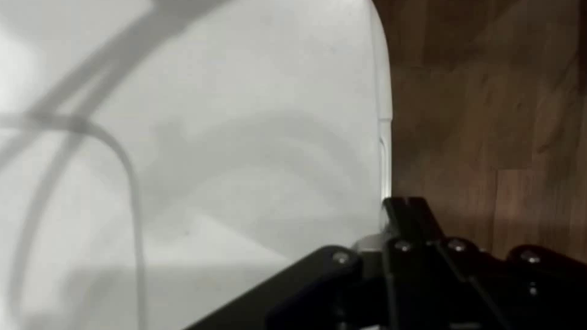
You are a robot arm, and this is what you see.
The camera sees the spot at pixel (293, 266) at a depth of 5 in.
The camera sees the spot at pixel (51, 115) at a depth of 8 in.
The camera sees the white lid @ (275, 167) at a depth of 10 in.
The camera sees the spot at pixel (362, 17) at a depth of 10 in.
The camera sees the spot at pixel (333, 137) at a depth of 10 in.
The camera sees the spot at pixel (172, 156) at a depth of 9 in.
